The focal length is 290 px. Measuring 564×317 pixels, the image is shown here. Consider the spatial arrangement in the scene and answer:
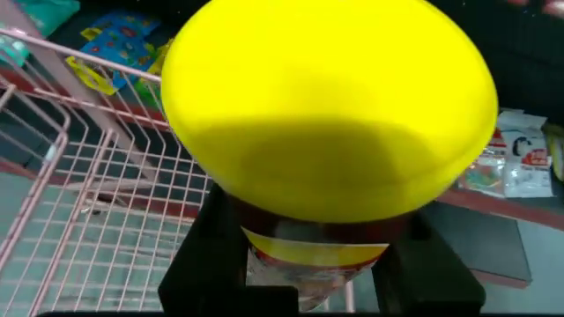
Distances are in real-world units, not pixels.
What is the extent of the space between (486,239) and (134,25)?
1378 mm

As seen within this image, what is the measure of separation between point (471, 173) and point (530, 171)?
17.2 cm

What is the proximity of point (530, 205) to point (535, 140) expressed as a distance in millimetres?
174

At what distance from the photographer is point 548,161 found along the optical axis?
71.4cm

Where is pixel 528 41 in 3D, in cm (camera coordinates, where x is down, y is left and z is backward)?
(-28.1, -56.4, -65.2)

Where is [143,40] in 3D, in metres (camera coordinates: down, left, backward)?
(-0.291, 0.325, -0.665)

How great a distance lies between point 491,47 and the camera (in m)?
0.668

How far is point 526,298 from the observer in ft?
3.718

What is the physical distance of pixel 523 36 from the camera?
25.24 inches

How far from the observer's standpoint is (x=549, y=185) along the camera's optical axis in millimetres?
701

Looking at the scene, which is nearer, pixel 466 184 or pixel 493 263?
pixel 466 184

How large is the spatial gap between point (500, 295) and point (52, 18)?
1.672 metres

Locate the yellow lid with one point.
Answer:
(330,106)

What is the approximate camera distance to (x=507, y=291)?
1.126m

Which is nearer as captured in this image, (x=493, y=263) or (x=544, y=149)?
(x=544, y=149)

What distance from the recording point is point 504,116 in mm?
723

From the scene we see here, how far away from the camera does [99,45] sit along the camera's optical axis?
0.626 meters
